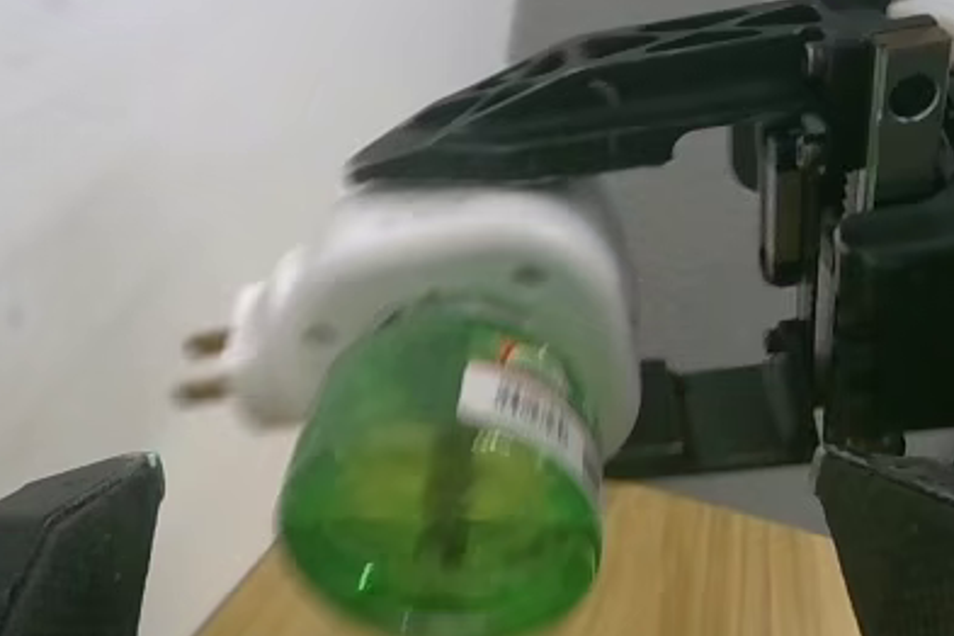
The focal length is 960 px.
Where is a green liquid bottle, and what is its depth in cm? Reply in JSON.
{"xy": [486, 513], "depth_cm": 11.9}
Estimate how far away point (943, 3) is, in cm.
14.7
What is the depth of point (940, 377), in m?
0.131
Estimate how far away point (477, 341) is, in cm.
12.5
